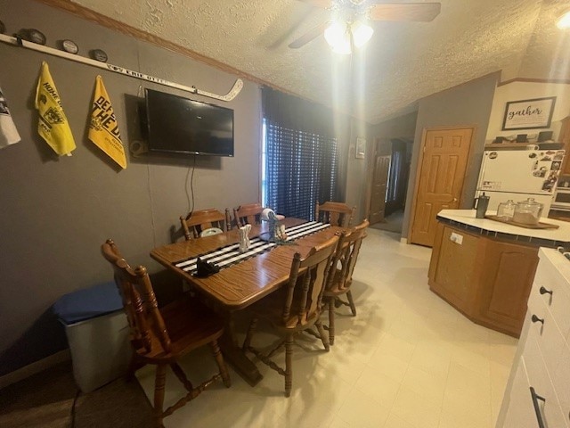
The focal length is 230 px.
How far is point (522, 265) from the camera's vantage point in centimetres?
182

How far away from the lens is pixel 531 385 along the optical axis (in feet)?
2.44

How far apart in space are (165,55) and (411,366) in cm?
314

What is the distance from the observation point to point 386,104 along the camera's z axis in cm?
400

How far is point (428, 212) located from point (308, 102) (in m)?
2.81

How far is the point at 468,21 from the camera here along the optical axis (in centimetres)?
218

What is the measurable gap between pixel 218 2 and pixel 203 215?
1655 mm

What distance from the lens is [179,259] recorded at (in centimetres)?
150

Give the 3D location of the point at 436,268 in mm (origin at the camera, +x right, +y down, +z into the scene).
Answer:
(1685, 608, 2512)

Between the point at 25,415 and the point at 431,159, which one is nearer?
the point at 25,415

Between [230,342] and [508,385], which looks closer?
[508,385]

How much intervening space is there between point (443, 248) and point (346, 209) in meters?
1.09

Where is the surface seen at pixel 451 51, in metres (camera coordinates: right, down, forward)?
(1.95, -1.90, 2.64)

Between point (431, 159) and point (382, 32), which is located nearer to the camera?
point (382, 32)

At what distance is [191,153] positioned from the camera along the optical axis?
6.88 feet

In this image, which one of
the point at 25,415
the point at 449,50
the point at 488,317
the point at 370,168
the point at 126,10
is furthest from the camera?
the point at 370,168

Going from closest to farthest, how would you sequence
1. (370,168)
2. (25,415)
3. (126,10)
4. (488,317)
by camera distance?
(25,415) < (126,10) < (488,317) < (370,168)

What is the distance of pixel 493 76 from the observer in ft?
10.8

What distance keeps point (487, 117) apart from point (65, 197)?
507cm

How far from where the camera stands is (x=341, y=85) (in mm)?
3133

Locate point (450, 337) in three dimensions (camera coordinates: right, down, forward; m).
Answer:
(1.39, 1.04, 1.90)

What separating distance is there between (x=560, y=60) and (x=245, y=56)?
4047 mm

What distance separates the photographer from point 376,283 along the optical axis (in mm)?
2775
